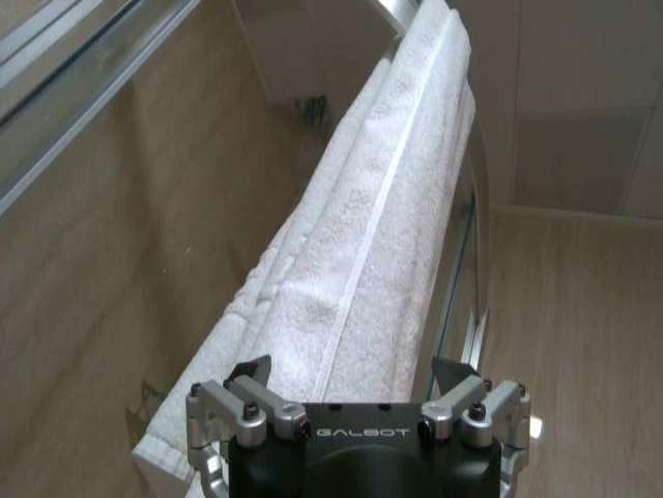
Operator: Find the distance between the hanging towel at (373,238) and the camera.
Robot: It's 32.6 cm away.
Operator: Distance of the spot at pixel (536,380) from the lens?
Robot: Its depth is about 87.7 cm.
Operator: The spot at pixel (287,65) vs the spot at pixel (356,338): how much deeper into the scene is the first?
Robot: By about 96.0 cm.
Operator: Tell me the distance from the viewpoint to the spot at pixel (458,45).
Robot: Close to 53.8 cm.
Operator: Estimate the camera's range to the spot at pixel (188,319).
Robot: That's 112.1 cm.
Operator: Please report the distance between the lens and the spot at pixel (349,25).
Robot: About 107.1 cm.
